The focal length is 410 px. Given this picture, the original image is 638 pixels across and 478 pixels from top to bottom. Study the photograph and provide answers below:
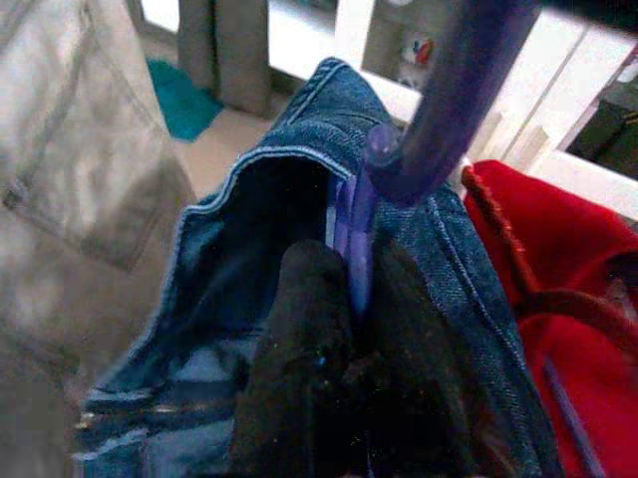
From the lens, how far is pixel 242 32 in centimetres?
102.3

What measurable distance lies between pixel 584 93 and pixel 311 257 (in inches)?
22.78

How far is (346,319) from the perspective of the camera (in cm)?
6.5

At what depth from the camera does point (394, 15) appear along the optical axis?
60.8 centimetres

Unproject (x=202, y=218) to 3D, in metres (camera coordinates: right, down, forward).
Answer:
(-0.033, -0.004, 0.114)

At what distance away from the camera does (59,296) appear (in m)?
0.285

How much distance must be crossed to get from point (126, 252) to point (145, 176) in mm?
67

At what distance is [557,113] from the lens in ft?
1.782

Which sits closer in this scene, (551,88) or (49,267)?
(49,267)

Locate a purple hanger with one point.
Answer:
(399, 169)

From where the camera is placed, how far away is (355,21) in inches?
24.05

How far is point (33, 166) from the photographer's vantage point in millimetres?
249

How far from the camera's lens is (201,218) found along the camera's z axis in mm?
114

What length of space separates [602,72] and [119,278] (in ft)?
1.896

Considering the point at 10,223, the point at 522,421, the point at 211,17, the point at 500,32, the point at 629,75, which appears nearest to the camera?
the point at 500,32

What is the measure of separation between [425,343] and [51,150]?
284 mm

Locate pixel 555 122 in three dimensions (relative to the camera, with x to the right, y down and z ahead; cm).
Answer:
(33.2, -15.5, 55.5)

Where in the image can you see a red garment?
(558, 289)
